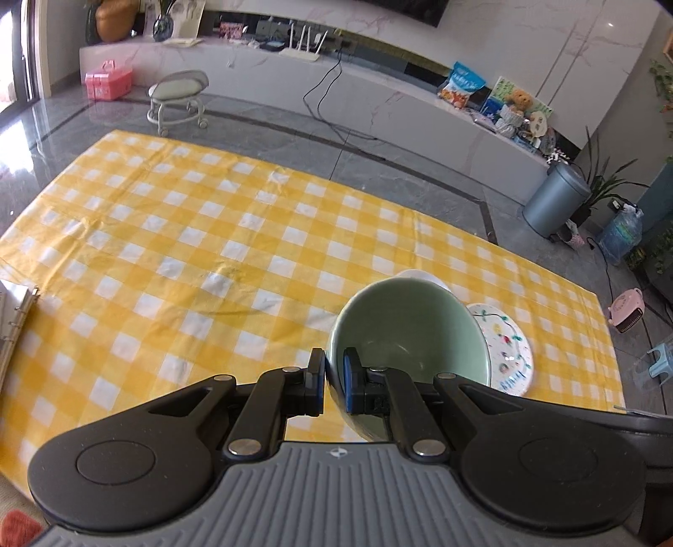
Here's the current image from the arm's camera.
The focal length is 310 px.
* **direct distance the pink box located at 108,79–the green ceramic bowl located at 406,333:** 201.4 centimetres
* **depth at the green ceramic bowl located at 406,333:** 18.9 centimetres
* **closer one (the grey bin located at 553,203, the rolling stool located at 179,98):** the rolling stool
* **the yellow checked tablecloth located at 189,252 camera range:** 35.3 centimetres
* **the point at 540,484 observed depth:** 4.1 centimetres
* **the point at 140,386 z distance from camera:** 24.7 centimetres
